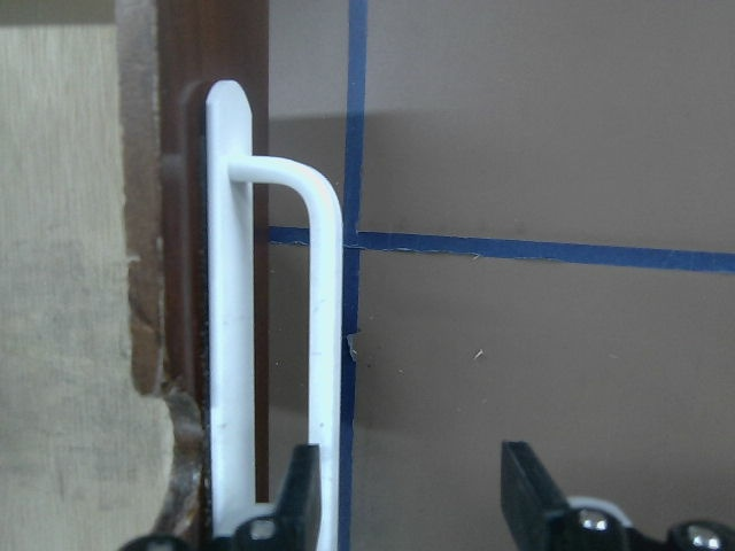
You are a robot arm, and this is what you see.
Operator: Horizontally speaking, is the handle seen at (327, 344) right of the tool tip? (Y/N)
Robot: N.
